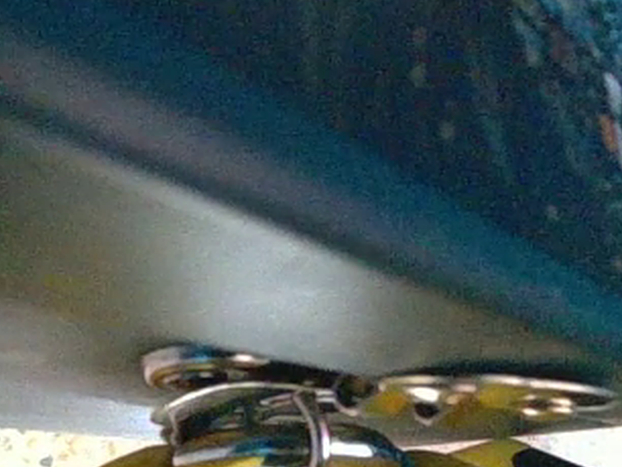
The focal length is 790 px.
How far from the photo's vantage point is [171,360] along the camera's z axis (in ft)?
0.243

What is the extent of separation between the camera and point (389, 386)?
0.080 m

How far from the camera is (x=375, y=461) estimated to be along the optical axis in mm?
83

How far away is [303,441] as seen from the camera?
0.256 feet

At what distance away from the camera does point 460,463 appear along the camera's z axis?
87 mm

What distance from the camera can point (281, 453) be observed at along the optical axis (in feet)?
0.254
